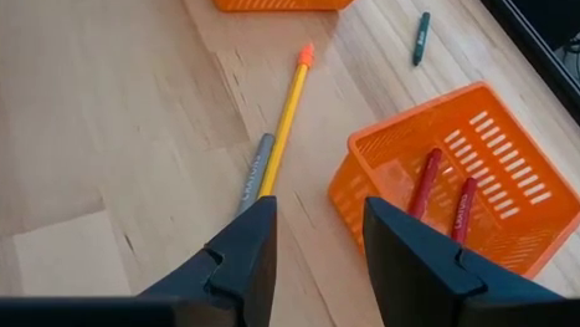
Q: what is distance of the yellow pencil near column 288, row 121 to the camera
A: 27.1cm.
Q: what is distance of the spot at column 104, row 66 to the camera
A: 23.9cm.
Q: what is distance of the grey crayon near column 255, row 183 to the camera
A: 24.0cm.
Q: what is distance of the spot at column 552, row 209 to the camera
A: 28.2cm.
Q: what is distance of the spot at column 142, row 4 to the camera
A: 27.3cm.
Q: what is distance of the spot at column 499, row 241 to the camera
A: 29.3cm.
